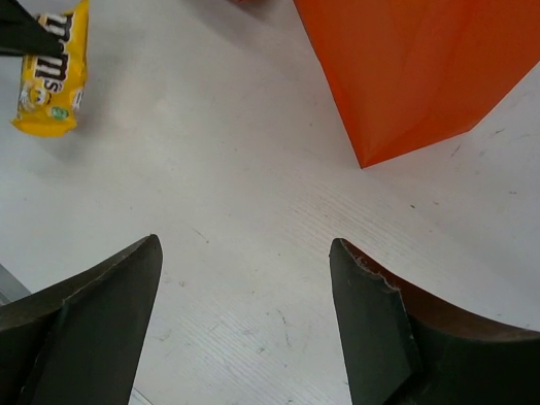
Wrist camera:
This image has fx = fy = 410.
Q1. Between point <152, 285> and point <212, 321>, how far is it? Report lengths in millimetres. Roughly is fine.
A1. About 263 mm apart.

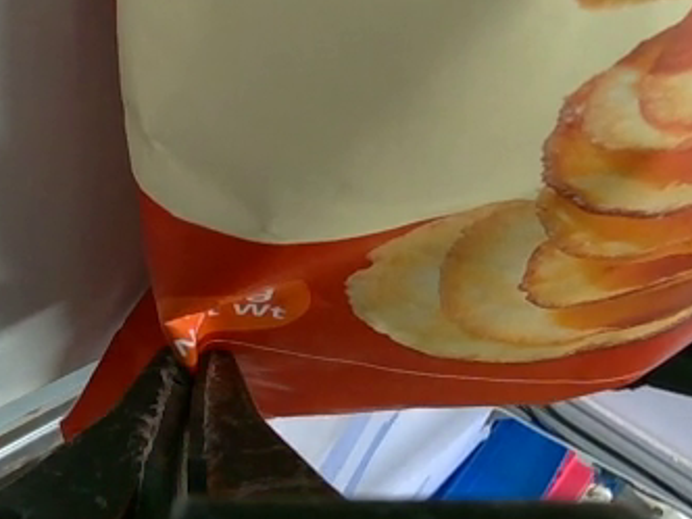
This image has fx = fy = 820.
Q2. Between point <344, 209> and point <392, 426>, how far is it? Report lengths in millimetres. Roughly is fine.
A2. About 407 mm apart.

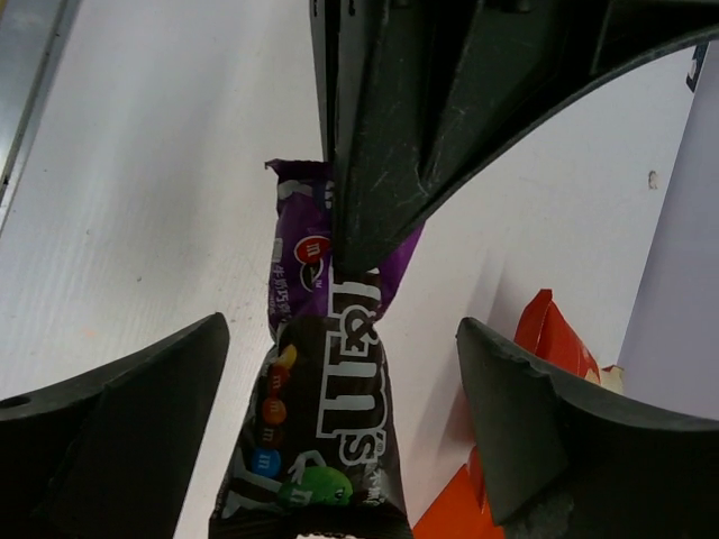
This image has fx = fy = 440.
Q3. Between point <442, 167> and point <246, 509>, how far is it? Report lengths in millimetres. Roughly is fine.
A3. About 106 mm apart.

